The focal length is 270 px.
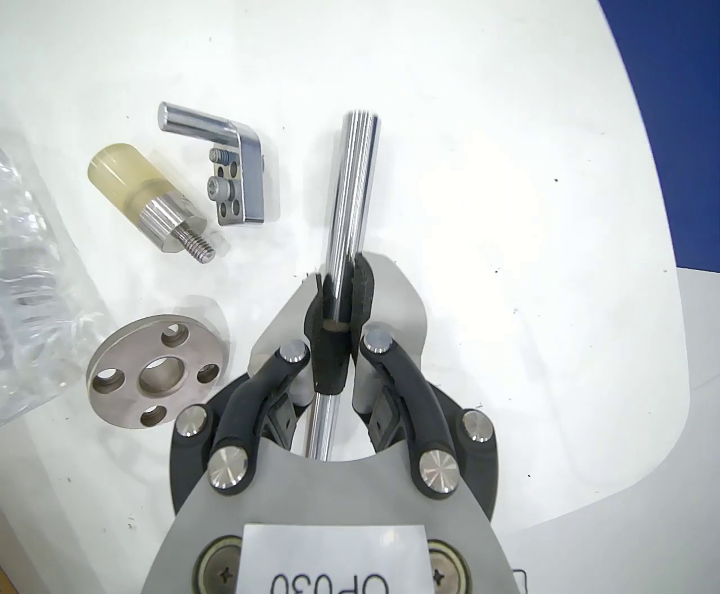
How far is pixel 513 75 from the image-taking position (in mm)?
113

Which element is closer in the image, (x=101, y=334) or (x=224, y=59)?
(x=224, y=59)

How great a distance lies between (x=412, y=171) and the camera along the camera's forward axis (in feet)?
0.405

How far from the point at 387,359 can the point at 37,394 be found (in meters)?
0.164

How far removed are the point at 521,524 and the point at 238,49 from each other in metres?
0.309

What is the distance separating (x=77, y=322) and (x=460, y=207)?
0.670 feet

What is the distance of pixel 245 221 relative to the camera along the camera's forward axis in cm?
11.5

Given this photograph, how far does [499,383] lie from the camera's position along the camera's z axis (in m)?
0.141

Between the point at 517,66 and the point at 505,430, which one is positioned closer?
the point at 517,66

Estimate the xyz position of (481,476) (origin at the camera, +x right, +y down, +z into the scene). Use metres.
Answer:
(0.034, 0.044, 0.062)

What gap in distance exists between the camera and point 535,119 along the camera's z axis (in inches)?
4.57

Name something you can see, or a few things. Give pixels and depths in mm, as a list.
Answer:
- round steel flange (152, 376): 124 mm
- polished steel rod (356, 169): 101 mm
- yellowish cap (140, 192): 114 mm
- L-shaped metal bracket (237, 169): 111 mm

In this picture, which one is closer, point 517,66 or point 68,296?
point 517,66

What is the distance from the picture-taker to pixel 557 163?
0.390 ft

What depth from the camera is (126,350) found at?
0.370 ft

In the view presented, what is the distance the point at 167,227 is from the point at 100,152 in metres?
0.042

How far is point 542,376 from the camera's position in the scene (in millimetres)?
139

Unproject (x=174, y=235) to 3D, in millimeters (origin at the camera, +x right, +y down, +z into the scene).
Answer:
(-73, -25, 119)
